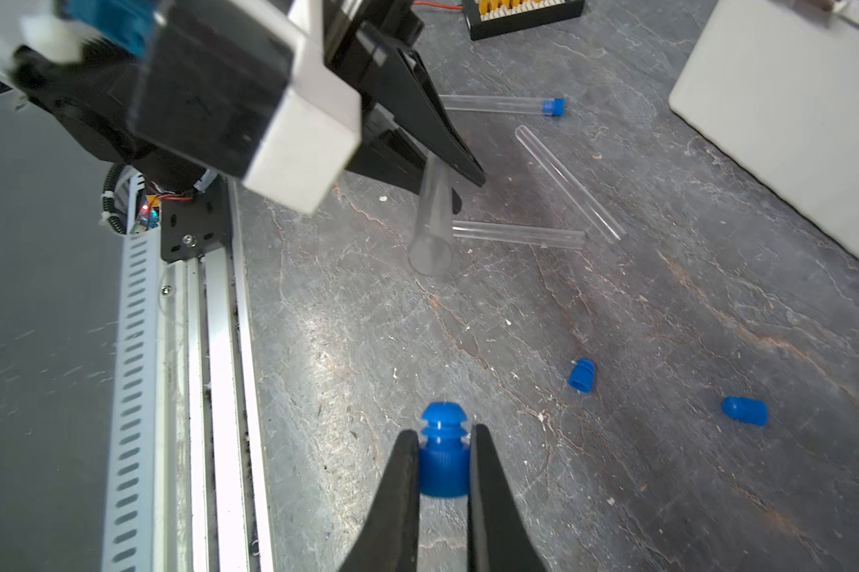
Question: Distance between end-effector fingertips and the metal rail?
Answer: ~275 mm

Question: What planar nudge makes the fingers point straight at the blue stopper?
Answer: 2 mm right, 7 mm up

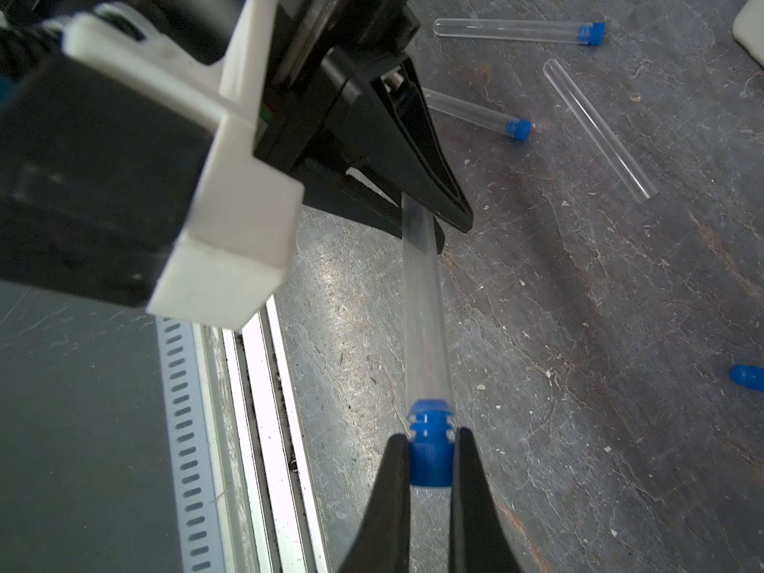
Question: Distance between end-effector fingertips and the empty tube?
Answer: ~306 mm

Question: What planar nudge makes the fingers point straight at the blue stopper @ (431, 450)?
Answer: 2 mm right, 10 mm up

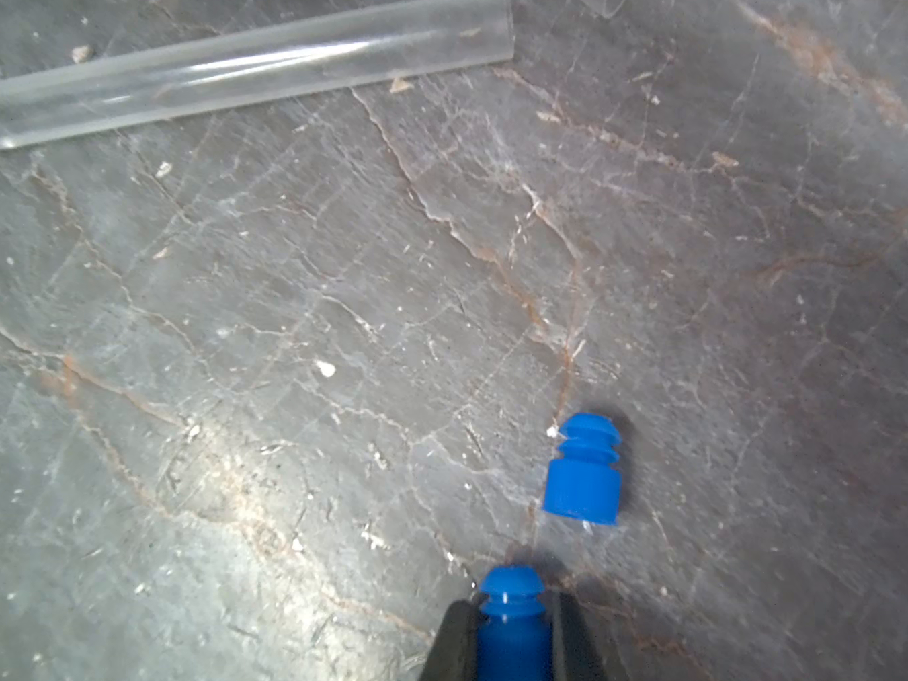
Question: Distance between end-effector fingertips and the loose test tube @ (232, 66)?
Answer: ~158 mm

